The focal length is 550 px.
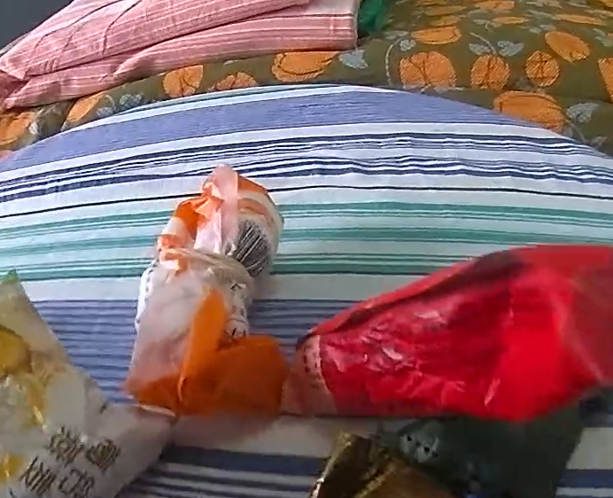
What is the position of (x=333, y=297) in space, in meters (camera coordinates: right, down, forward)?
(0.010, 0.018, 0.203)

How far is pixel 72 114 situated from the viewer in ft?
1.444

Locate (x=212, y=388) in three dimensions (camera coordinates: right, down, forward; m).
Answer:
(-0.027, 0.038, 0.147)

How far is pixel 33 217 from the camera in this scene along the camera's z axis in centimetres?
30.1

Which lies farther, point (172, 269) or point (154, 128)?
point (154, 128)

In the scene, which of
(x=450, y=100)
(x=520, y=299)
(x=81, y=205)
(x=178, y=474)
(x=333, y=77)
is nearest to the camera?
(x=520, y=299)

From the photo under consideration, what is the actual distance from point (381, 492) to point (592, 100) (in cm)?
33.0

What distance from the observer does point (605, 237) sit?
0.696 feet

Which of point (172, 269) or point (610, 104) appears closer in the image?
point (172, 269)

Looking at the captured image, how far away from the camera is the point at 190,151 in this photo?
325mm

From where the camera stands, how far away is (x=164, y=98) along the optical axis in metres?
0.418

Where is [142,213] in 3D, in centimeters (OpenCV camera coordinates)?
(-8.5, -2.1, 27.5)

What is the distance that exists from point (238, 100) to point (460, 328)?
1.006 ft

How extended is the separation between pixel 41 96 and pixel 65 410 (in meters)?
0.413

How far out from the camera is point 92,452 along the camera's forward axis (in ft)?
0.423

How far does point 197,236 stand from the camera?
193mm

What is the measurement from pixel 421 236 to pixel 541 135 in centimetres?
12.2

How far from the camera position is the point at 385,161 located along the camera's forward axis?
10.95 inches

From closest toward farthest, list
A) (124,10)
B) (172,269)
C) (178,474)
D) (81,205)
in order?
(178,474) → (172,269) → (81,205) → (124,10)

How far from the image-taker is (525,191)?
0.244 meters

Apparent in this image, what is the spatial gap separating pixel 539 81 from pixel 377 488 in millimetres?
328

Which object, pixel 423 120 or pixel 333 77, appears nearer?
pixel 423 120

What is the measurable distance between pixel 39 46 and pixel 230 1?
0.185 m
